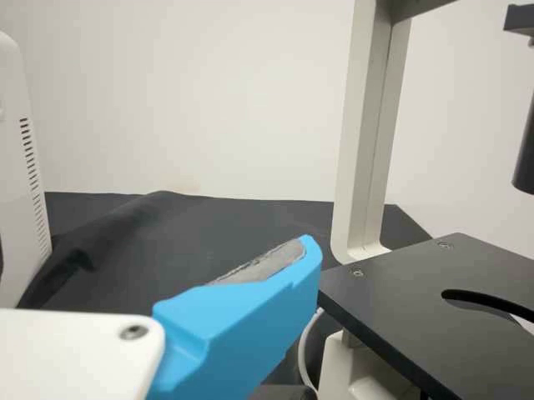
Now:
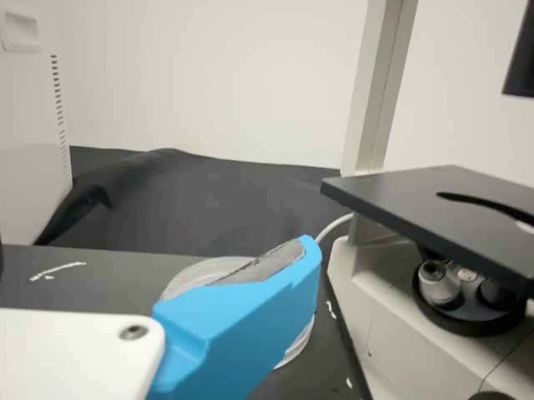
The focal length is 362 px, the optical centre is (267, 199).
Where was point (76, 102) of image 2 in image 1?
[66, 149]
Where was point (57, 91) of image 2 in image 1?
[29, 155]
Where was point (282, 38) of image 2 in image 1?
[272, 74]
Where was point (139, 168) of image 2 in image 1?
[128, 220]
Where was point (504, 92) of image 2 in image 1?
[513, 182]
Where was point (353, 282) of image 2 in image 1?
[350, 391]
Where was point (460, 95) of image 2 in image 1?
[461, 121]
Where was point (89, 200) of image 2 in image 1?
[68, 266]
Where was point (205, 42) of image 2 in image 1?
[195, 82]
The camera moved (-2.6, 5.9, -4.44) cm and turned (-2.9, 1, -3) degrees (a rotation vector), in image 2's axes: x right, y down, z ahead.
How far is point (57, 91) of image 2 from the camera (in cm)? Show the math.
Same point in image 1: (29, 155)
Lens distortion: small
With the camera's turn undone = (29, 155) rotated by (2.9, -1, 3) degrees = (21, 123)
Disparity in x = 21 - 57 = -36 px
Pixels from centre = 21 - 267 = -246 px
Depth = (focal length · move right - pixels from centre · move ahead) / disparity = (362 · (-2.6) - (-246) · (-4.44)) / (-36) = (-941.2 - 1092.24) / (-36) = -2033.44 / (-36) = 56.5 cm
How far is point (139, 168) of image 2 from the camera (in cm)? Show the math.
Same point in image 1: (128, 220)
Lens distortion: small
With the camera's turn undone = (128, 220) rotated by (2.9, -1, 3) degrees = (120, 194)
Disparity in y = 194 - 168 = 26 px
Pixels from centre = 194 - 199 = -5 px
Depth = (focal length · move down - pixels from centre · move ahead) / disparity = (362 · 5.9 - (-5) · (-4.44)) / 26 = (2135.8 - 22.2) / 26 = 2113.6 / 26 = 81.3 cm
